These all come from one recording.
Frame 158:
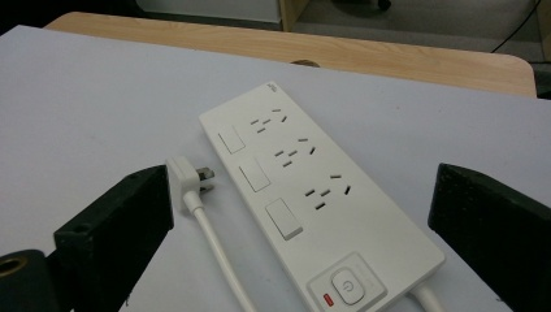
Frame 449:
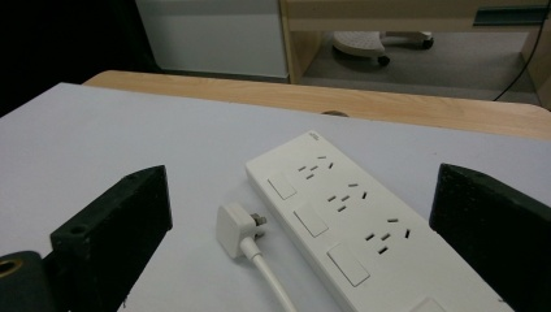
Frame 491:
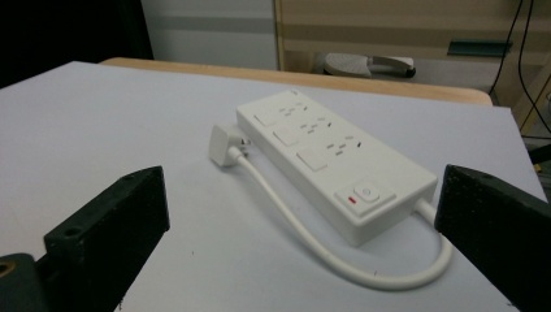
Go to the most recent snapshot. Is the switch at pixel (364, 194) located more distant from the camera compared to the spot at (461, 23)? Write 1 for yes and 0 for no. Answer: 0
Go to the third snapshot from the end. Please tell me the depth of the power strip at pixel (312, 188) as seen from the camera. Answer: 20.7 centimeters.
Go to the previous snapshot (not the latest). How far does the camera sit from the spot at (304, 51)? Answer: 167.0 centimeters.
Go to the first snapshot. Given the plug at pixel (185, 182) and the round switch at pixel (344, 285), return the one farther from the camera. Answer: The plug.
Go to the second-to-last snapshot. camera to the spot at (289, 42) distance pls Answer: 143.0 centimeters.
